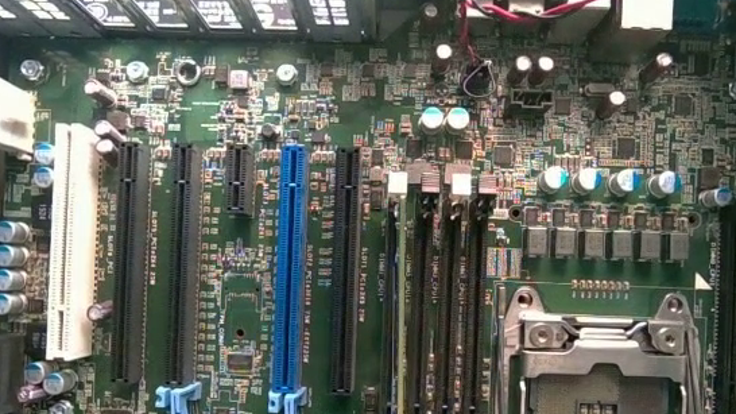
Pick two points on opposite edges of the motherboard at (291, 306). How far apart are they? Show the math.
True size ~ 26.9 cm
Endpoints: (0, 310), (717, 302)
Apparent size = sqrt((717 - 0)**2 + (310 - 302)**2) = 717 px
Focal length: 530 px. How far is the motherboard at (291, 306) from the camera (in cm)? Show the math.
Distance from the camera = focal length * true size / apparent size = 530 * 26.9 / 717 = 19.9 cm
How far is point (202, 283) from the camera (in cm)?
20.4
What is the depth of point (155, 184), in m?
0.20
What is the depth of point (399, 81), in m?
0.20
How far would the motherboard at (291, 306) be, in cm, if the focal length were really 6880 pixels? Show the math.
Distance from the camera = focal length * true size / apparent size = 6880 * 26.9 / 717 = 258.1 cm
